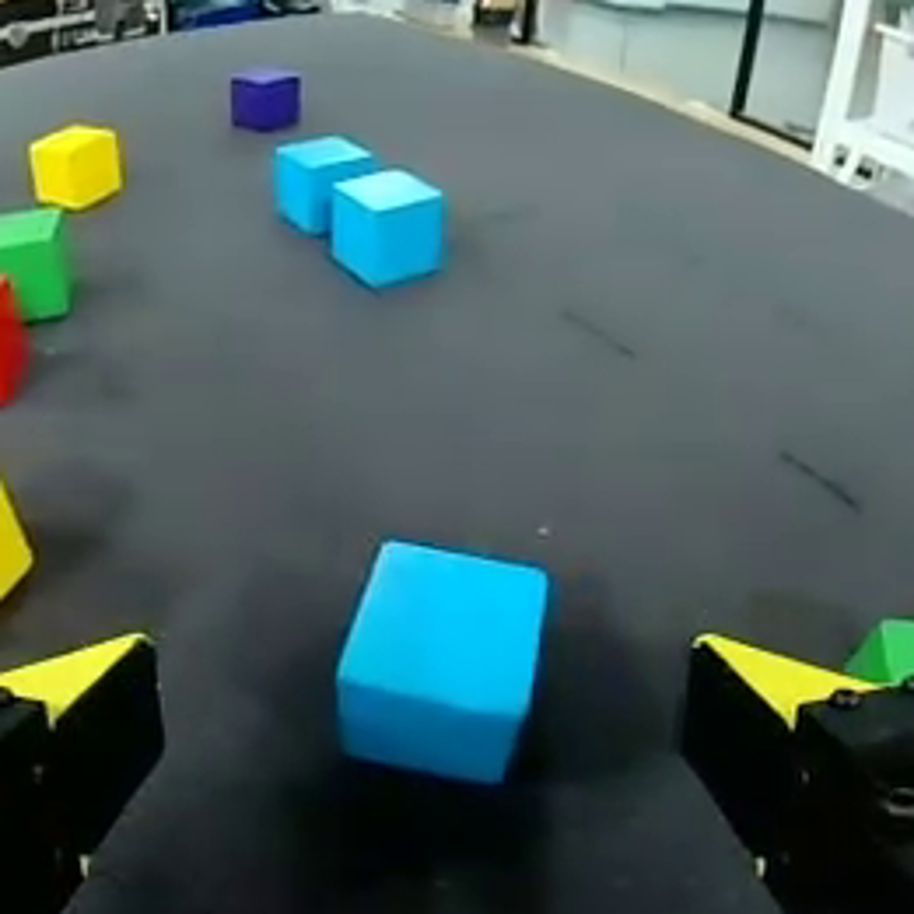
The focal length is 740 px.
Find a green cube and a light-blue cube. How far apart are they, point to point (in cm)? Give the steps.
Green cube: at (19, 246), depth ≈ 21.3 cm
Light-blue cube: at (439, 660), depth ≈ 10.9 cm
Offset across the image ≈ 16.6 cm
Depth offset = 21.3 − 10.9 = 10.4 cm
Distance = √(offset across the image² + depth offset²) = √(16.6² + 10.4²) = 19.6 cm
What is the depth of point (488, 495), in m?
0.182
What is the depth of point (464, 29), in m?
4.321
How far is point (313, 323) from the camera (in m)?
0.239
